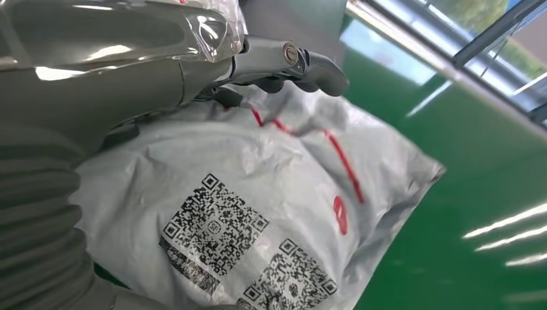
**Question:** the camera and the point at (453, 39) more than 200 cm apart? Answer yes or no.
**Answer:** yes

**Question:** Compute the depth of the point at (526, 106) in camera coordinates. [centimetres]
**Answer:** The depth is 272 cm.

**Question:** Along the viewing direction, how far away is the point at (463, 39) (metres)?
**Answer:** I'd say 2.48 m.

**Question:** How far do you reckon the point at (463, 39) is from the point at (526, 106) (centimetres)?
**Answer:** Looks like 100 cm.

